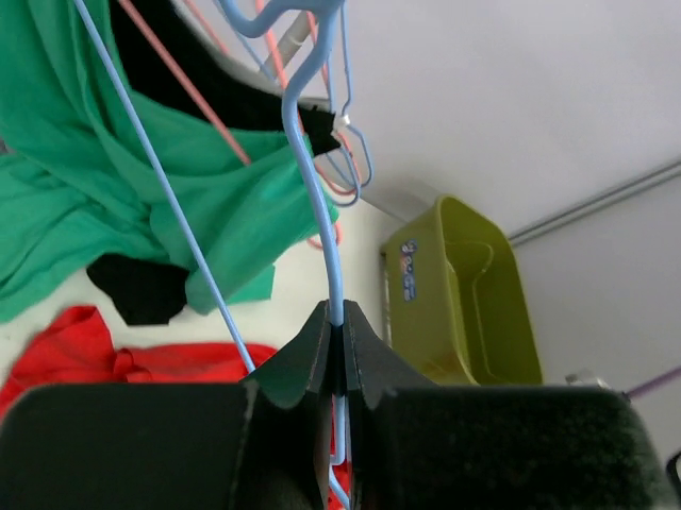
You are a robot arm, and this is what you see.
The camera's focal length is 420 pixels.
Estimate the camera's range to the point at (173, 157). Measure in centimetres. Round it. 35 centimetres
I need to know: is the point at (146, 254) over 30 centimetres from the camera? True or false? true
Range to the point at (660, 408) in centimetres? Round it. 72 centimetres
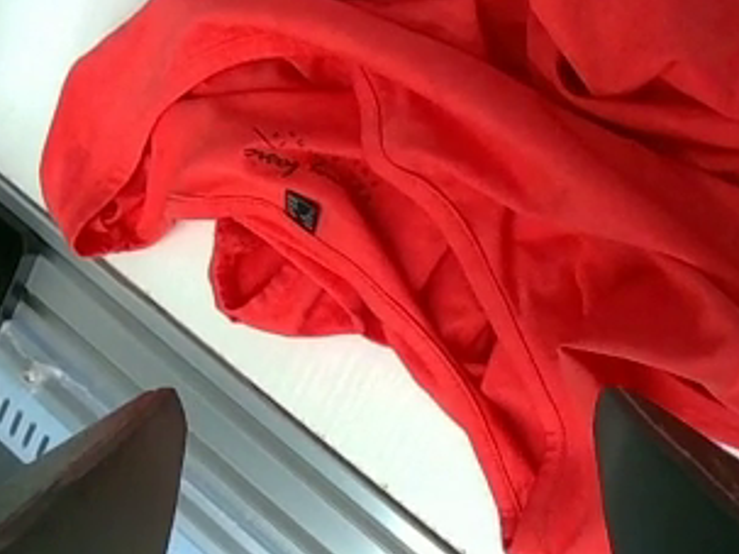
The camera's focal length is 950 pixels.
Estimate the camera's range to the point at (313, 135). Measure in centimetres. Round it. 37 centimetres
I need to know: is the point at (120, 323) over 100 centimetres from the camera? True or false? false
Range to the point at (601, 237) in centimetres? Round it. 35 centimetres
